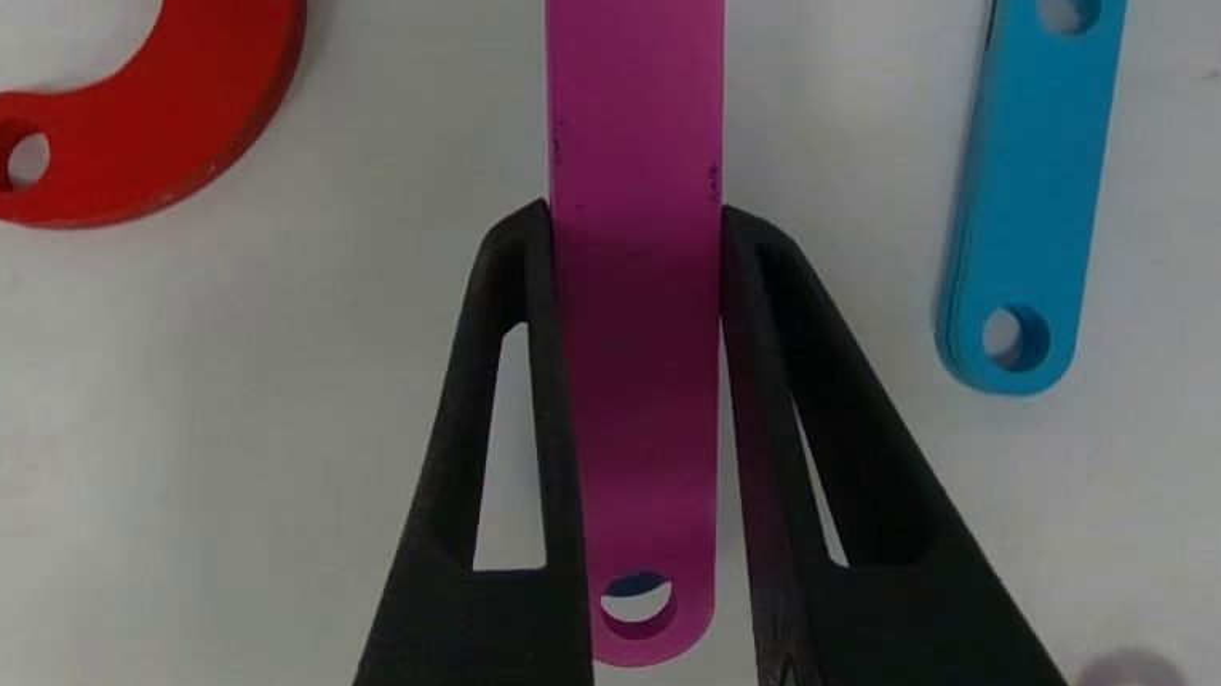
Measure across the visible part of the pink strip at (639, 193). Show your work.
True span ~ 1.9 cm
Edges: (550, 193), (721, 193)
Span in pixels = 721 - 550 = 171 px
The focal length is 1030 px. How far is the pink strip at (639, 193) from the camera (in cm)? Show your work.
Depth = focal length * true span / span in pixels = 1030 * 1.9 / 171 = 11.4 cm
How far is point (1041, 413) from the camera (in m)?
0.156
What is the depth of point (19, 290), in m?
0.148
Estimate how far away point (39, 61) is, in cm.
15.0
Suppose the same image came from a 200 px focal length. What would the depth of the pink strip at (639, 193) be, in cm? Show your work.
Depth = focal length * true span / span in pixels = 200 * 1.9 / 171 = 2.2 cm
